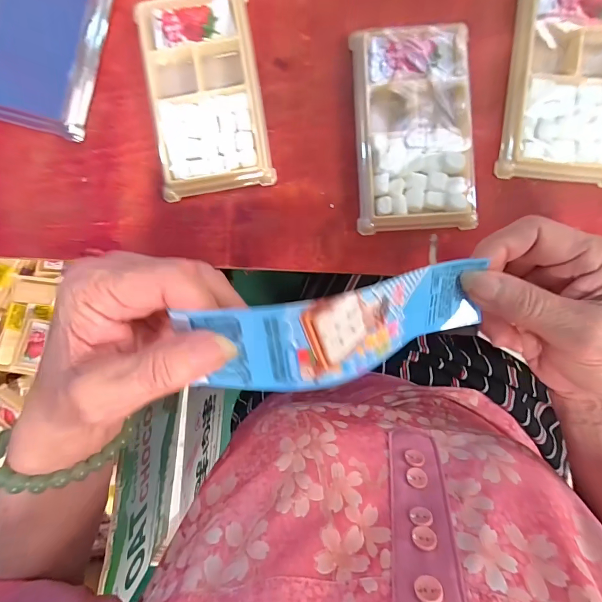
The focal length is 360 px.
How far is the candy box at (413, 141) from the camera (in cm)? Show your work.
Opposite edges: (407, 26), (417, 229)
Real span ≈ 14.1 cm
Span in pixels = √((417 - 407)² + (229 - 26)²) = 203 px
Distance = focal length × real span / span in pixels = 360 × 14.1 / 203 = 25.0 cm
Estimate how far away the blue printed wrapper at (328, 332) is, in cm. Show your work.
Opposite edges: (172, 324), (487, 268)
Real span ≈ 14.4 cm
Span in pixels = √((487 - 172)² + (324 - 268)²) = 320 px
Distance = focal length × real span / span in pixels = 360 × 14.4 / 320 = 16.2 cm
